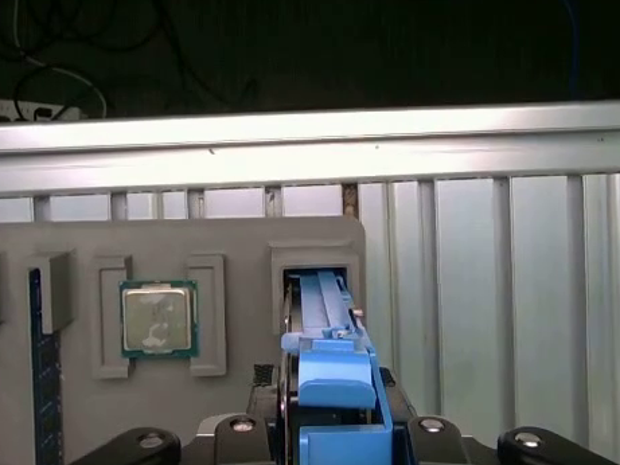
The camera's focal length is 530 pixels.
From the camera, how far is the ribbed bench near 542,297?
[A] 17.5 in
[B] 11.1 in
[B]
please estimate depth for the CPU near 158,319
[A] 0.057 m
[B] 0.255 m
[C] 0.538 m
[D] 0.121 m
[B]
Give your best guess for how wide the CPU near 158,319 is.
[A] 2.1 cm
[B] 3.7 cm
[B]
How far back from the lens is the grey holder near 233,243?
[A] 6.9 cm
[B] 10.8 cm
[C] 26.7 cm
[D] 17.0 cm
[C]
